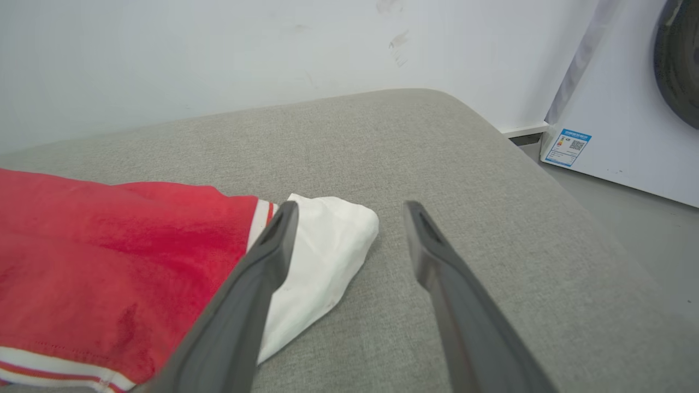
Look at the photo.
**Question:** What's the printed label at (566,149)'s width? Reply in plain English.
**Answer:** Edge to edge, the printed label at (566,149) spans 7.1 cm.

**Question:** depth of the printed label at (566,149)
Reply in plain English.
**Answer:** In camera coordinates, the printed label at (566,149) has a depth of 70.2 cm.

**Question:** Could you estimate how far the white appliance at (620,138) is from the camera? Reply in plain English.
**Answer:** Relative to the camera, the white appliance at (620,138) sits at a depth of 62.2 cm.

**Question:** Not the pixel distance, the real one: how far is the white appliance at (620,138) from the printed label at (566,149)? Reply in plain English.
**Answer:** The real-world distance between the white appliance at (620,138) and the printed label at (566,149) is approximately 11.1 cm.

